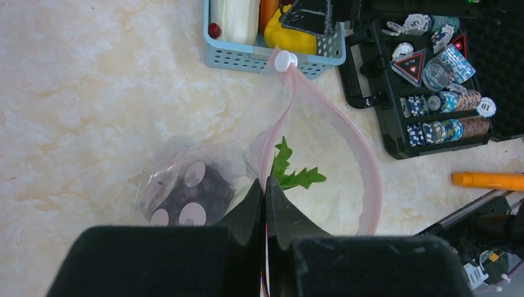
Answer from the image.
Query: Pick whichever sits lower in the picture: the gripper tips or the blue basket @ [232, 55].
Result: The gripper tips
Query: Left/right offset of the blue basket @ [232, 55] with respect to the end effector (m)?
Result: Left 0.049 metres
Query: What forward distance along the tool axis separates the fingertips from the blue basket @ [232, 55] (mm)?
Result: 264 millimetres
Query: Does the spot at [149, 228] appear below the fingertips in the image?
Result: Yes
